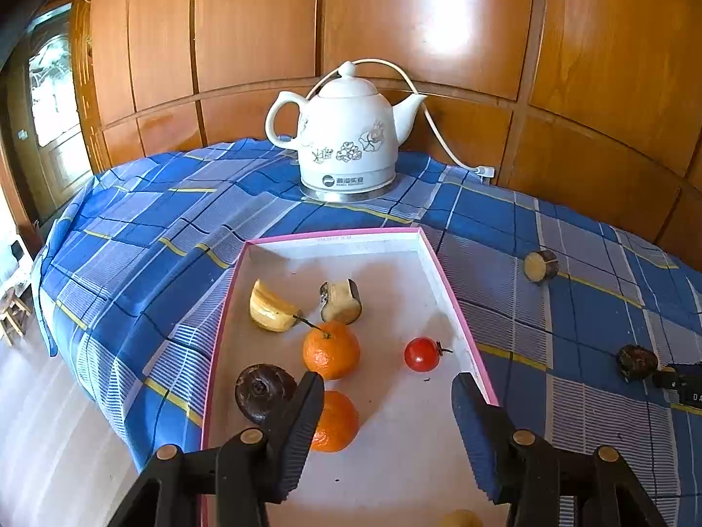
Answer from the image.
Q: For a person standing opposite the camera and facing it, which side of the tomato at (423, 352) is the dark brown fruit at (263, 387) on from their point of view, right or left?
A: Right.
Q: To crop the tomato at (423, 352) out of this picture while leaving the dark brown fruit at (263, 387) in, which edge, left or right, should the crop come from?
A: Right.
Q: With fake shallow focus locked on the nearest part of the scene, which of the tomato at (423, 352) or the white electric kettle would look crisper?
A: The tomato.
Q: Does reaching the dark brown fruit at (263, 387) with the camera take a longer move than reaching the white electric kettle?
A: No.
